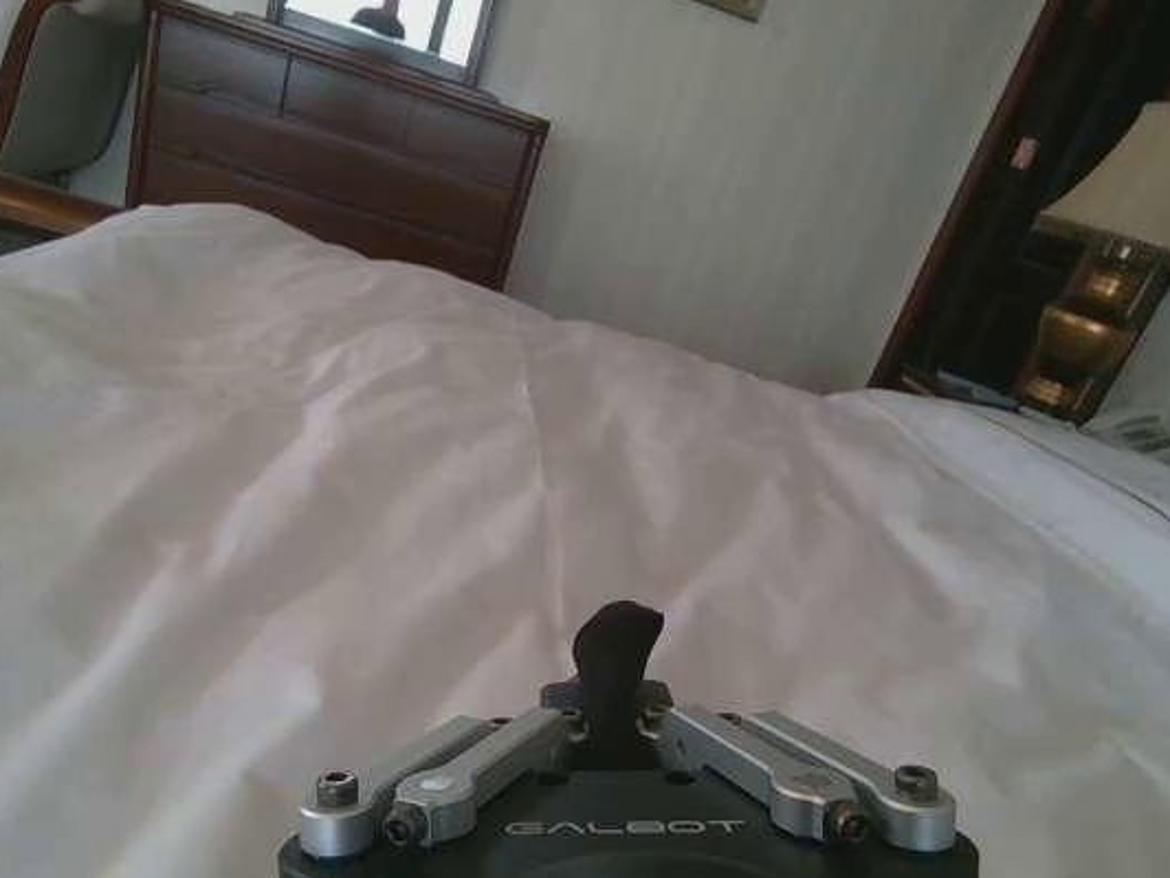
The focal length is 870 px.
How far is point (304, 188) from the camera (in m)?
2.571
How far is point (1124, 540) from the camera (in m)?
0.925
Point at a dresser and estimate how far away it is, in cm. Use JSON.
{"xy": [379, 157], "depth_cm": 256.0}
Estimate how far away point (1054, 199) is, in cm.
301.8
